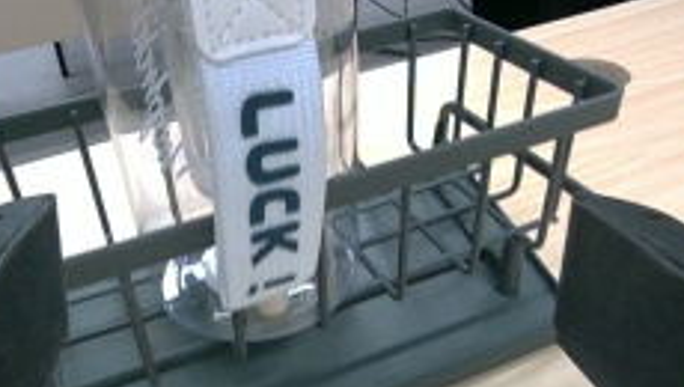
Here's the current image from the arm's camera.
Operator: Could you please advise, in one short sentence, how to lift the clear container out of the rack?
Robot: Grip it gently around its sides and lift it straight up until it clears the rail.
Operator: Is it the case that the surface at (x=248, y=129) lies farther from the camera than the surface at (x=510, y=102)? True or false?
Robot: false
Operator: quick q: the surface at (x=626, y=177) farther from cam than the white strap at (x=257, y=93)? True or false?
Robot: true
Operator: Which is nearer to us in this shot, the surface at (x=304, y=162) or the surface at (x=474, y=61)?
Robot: surface at (x=304, y=162)
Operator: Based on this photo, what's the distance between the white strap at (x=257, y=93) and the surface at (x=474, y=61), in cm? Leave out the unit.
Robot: 39.4
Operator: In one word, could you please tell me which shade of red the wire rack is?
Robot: Grey
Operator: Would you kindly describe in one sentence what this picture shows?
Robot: A clear container with a printed fabric strap stands in a wire rack with a tray base on a light wood-look surface, with dark gripper fingers at both sides.
